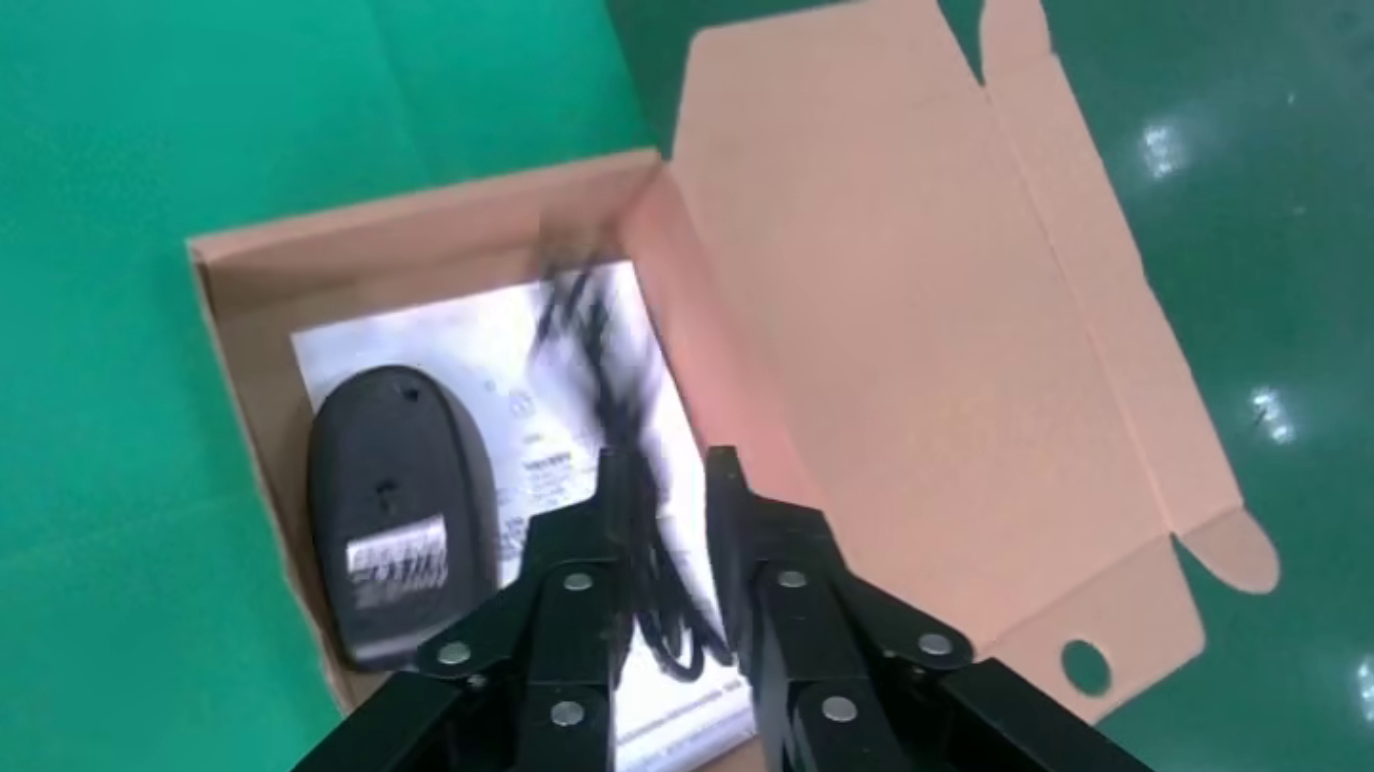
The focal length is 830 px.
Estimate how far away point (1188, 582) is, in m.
0.393
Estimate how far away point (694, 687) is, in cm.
34.2
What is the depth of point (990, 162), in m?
0.407
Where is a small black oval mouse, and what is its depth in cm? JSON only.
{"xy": [399, 471], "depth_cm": 29.5}
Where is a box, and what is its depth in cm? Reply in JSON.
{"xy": [869, 233], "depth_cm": 36.6}
